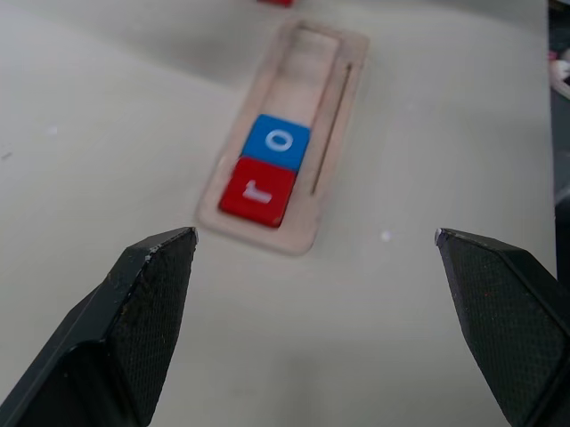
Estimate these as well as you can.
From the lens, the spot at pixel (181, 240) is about 9.0 cm away.
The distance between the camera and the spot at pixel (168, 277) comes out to 8.0 cm.
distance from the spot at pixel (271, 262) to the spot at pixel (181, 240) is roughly 8.3 cm
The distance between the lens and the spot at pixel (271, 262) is 16.8 cm.
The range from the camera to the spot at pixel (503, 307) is 7.2 cm.
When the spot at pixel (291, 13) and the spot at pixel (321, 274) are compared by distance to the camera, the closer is the spot at pixel (321, 274).
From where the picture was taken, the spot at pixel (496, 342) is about 7.4 cm away.
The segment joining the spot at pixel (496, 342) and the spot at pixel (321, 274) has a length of 9.9 cm.
